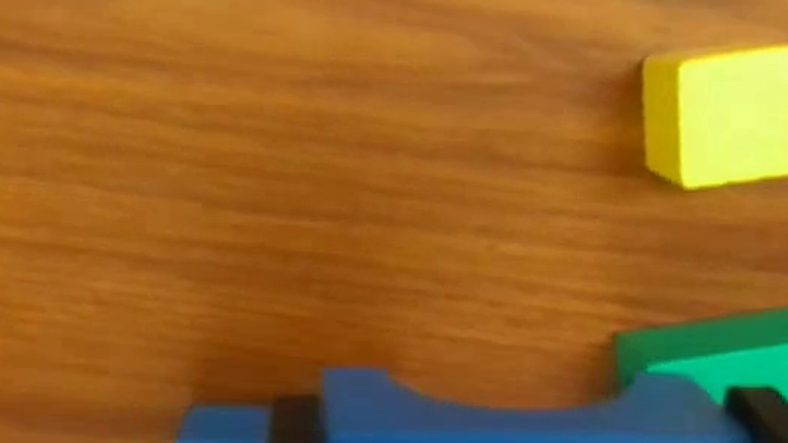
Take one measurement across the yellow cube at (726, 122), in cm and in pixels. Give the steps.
Real span ≈ 3.0 cm
Endpoints: (720, 54), (732, 183)
Apparent span = √((732 - 720)² + (183 - 54)²) = 130 px
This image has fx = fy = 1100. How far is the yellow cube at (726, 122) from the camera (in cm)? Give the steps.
Depth = focal length · real span / apparent span = 1100 · 3.0 / 130 = 25.4 cm
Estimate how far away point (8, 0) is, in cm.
27.1
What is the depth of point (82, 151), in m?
0.282
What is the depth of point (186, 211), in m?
0.287
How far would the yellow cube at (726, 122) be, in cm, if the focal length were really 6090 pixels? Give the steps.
Depth = focal length · real span / apparent span = 6090 · 3.0 / 130 = 140.5 cm
